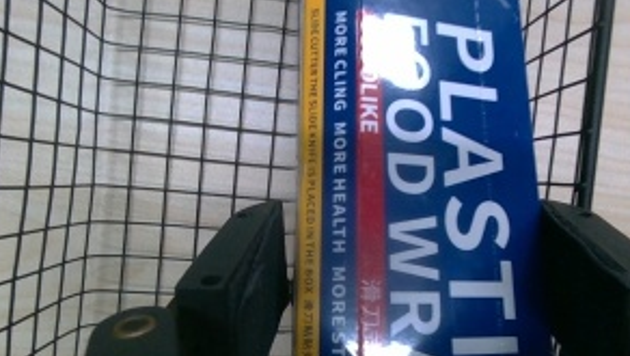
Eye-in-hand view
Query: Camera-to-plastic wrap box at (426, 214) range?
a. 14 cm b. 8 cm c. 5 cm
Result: b.
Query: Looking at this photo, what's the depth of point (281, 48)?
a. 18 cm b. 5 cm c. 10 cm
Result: a.
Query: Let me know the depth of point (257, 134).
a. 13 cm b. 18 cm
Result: b.
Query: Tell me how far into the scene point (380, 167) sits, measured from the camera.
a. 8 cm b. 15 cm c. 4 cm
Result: a.
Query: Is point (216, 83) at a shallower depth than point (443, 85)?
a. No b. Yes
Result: a.
